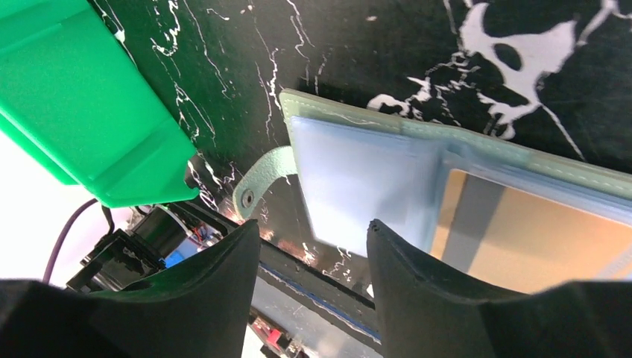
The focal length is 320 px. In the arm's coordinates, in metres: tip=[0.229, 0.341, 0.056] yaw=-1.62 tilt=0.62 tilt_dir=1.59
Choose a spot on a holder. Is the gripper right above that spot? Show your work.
Holder: pixel (357, 174)
Going straight down, the gripper lands at: (328, 186)
Gap right in the image ≈ 0.013 m
Gap up in the image ≈ 0.016 m
Image right, in the arm's axes = (cos(yaw), sin(yaw)) = (cos(-1.62), sin(-1.62)) = (-0.049, -0.999)
Image up, in the arm's axes = (-sin(yaw), cos(yaw)) = (0.999, -0.049)
Move = gap right × image right + gap up × image up = 0.013 × (-0.049, -0.999) + 0.016 × (0.999, -0.049) = (0.015, -0.014) m
Target = tip + move = (0.229, 0.341) + (0.015, -0.014) = (0.244, 0.327) m
Length of the move = √(0.015² + (-0.014)²) = 0.021 m
Lined up (within 0.02 m)? 0.021 ≥ 0.02, so no
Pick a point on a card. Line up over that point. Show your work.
Card: pixel (522, 239)
Going straight down, the gripper lands at: (328, 186)
Gap right in the image ≈ 0.081 m
Gap up in the image ≈ 0.021 m (measured parallel to the ground, though from here the point appears below the landing spot)
Image right, in the arm's axes = (cos(yaw), sin(yaw)) = (cos(-1.62), sin(-1.62)) = (-0.049, -0.999)
Image up, in the arm's axes = (-sin(yaw), cos(yaw)) = (0.999, -0.049)
Move = gap right × image right + gap up × image up = 0.081 × (-0.049, -0.999) + 0.021 × (0.999, -0.049) = (0.017, -0.082) m
Target = tip + move = (0.229, 0.341) + (0.017, -0.082) = (0.246, 0.259) m
Length of the move = √(0.017² + (-0.082)²) = 0.084 m
Lined up to begin with (within 0.02 m)? 0.084 ≥ 0.02, so no
